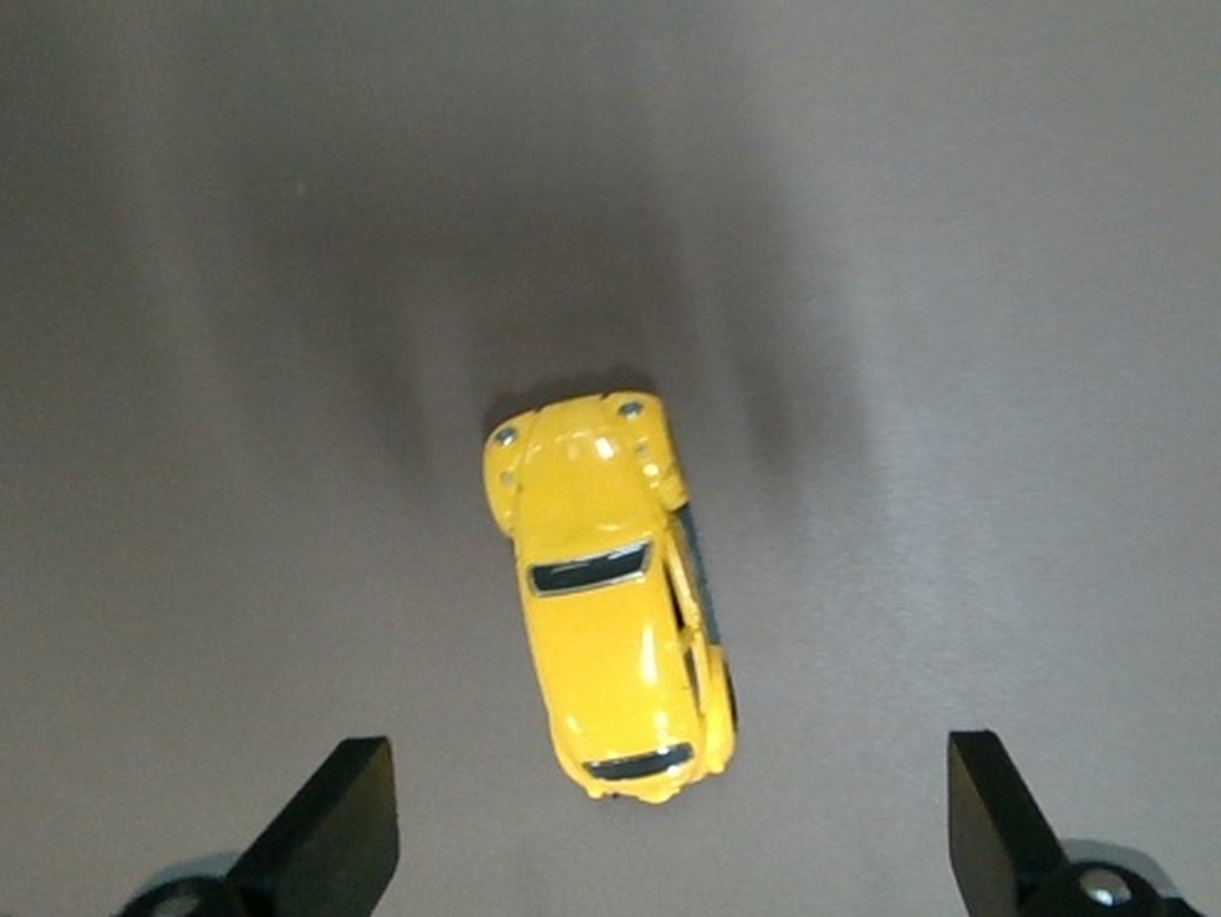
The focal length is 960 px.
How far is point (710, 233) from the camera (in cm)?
24.3
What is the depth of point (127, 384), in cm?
24.6
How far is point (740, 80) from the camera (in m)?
0.24
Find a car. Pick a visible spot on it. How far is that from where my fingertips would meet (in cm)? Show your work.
Where the fingertips would meet: pixel (674, 747), depth: about 16.4 cm
Car: pixel (587, 488), depth: about 21.3 cm
Ahead = object depth - fingertip depth = 21.3 - 16.4 = 4.9 cm
Right of the fingertips: about -2.3 cm
Down from the fingertips: about -4.0 cm
Distance = sqrt(ahead^2 + right^2 + down^2) = sqrt(4.9^2 + (-2.3)^2 + (-4.0)^2) = 6.7 cm
